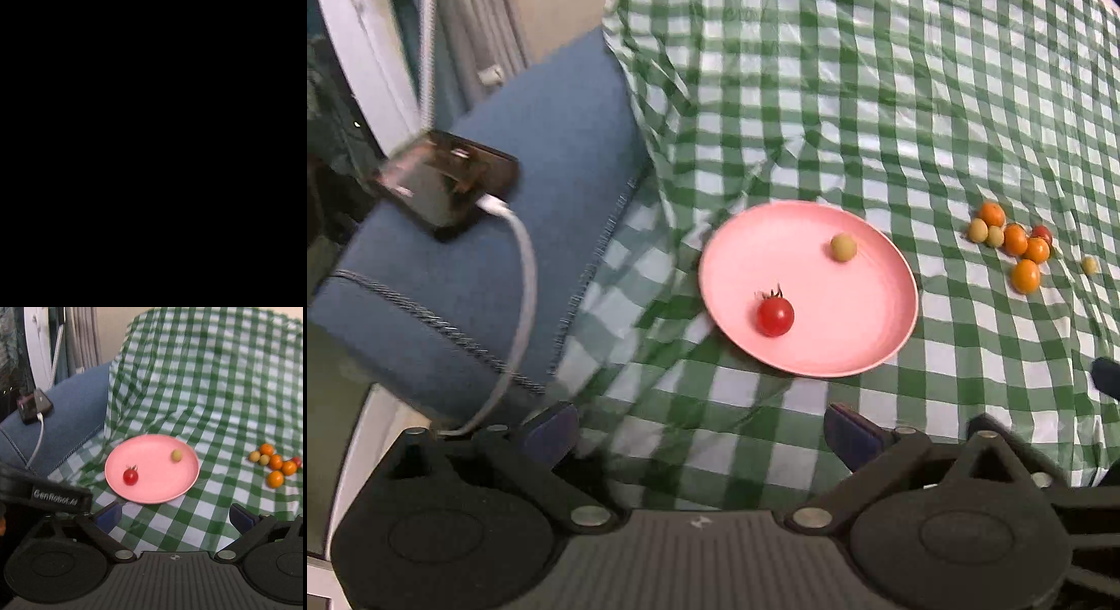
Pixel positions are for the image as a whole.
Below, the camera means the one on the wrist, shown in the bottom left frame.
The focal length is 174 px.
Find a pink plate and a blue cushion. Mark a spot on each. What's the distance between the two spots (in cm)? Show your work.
Pink plate: at (154, 493), depth ≈ 33.2 cm
Blue cushion: at (68, 419), depth ≈ 33.1 cm
Offset in the image plane ≈ 25.8 cm
Depth offset = 33.2 − 33.1 = 0.1 cm
Distance = √(offset in the image plane² + depth offset²) = √(25.8² + 0.1²) = 25.8 cm
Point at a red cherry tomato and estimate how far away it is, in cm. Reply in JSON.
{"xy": [130, 476], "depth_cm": 33.4}
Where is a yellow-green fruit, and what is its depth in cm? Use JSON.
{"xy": [176, 455], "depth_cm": 38.9}
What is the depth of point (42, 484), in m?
0.09
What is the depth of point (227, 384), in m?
0.55
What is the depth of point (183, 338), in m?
0.54
